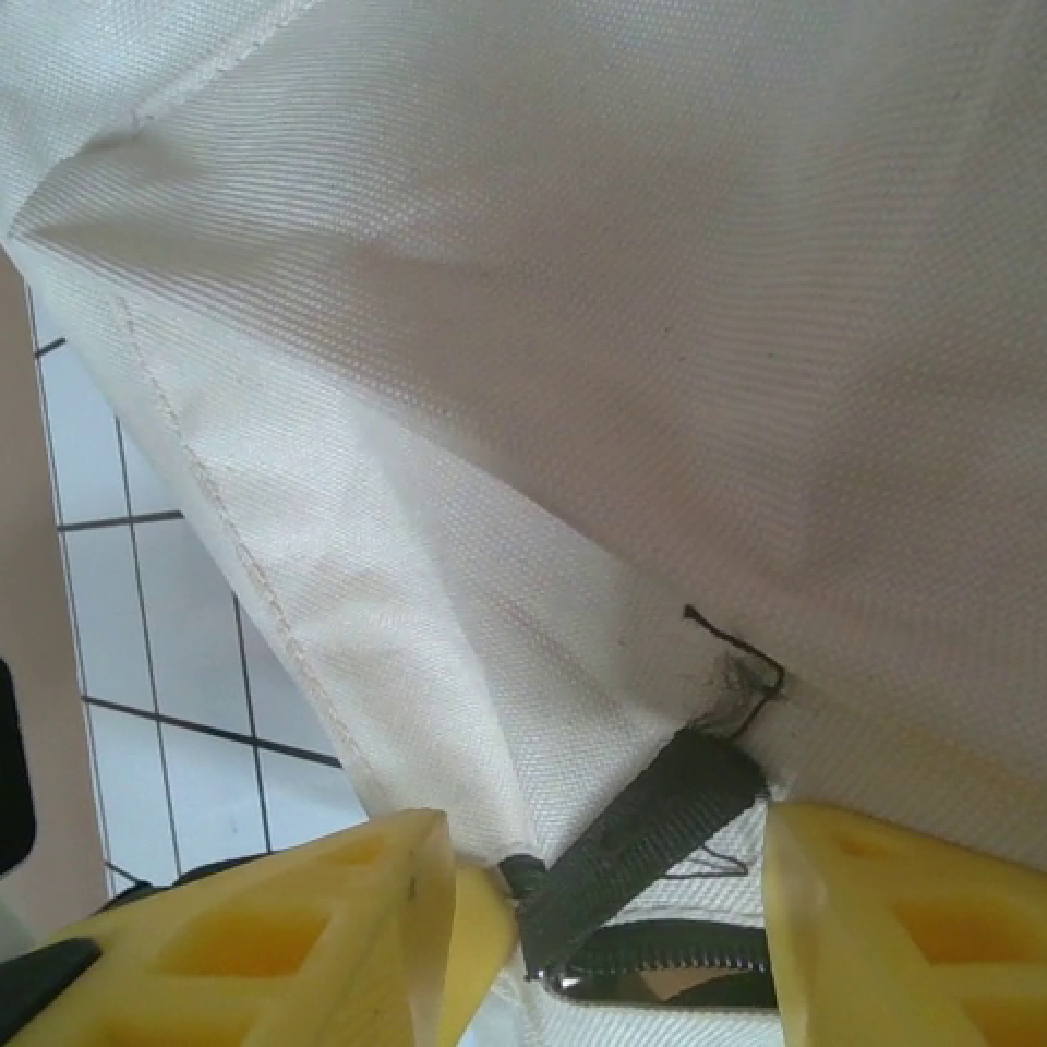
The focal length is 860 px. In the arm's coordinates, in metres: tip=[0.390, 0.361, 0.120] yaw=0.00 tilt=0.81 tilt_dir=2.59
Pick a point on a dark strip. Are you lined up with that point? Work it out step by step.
Dark strip: pixel (169, 720)
Spot straight below the gripper: (670, 817)
Error right in the picture ~ -0.376 m
Error up in the picture ~ -0.079 m, ignoring height (the point only appears above the landing spot because of the viewpoint)
Picture right, in the arm's axes = (cos(yaw), sin(yaw)) = (cos(0.00), sin(0.00)) = (1.000, 0.000)
Picture up, in the arm's axes = (-sin(yaw), cos(yaw)) = (0.000, 1.000)
Move = error right * picture right + error up * picture up = -0.376 * (1.000, 0.000) + (-0.079) * (0.000, 1.000) = (-0.376, -0.079) m
Goal = tip + move = (0.390, 0.361) + (-0.376, -0.079) = (0.014, 0.282) m
Distance to move = sqrt((-0.376)**2 + (-0.079)**2) = 0.384 m
Lined up (within 0.02 m)? 0.384 >= 0.02, so no
